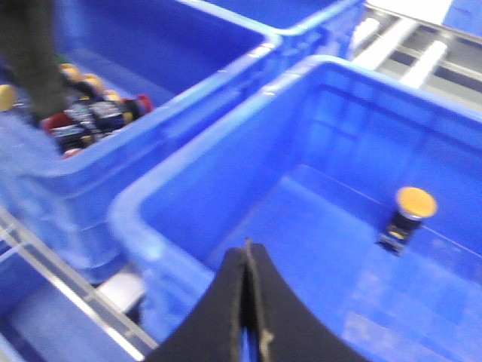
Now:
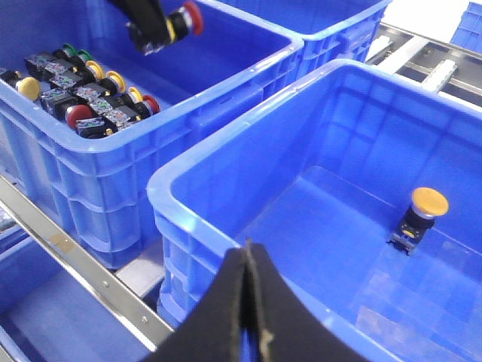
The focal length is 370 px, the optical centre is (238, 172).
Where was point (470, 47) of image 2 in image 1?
[462, 27]
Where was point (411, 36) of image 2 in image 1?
[399, 18]
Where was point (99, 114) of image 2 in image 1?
[75, 120]
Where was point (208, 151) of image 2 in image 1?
[178, 168]
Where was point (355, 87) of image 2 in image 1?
[338, 85]
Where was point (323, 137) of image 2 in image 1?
[308, 136]
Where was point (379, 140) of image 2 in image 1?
[363, 138]
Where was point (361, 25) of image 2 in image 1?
[343, 15]
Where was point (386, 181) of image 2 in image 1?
[374, 179]
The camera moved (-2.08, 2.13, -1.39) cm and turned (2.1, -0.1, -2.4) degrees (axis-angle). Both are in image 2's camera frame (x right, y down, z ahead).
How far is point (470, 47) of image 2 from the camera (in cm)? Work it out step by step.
In image 1: (462, 27)
Lens distortion: small
Corrected for the turn = (462, 27) rotated by (-2.1, 0.1, 2.4) degrees = (465, 52)
Shift in x = 465 - 470 = -5 px, too small to triangulate
Depth ≈ 126.3 cm
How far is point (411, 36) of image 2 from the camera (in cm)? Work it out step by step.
In image 1: (399, 18)
Lens distortion: small
Corrected for the turn = (399, 18) rotated by (-2.1, 0.1, 2.4) degrees = (403, 40)
Shift in x = 403 - 411 = -8 px, too small to triangulate
Depth ≈ 101.4 cm
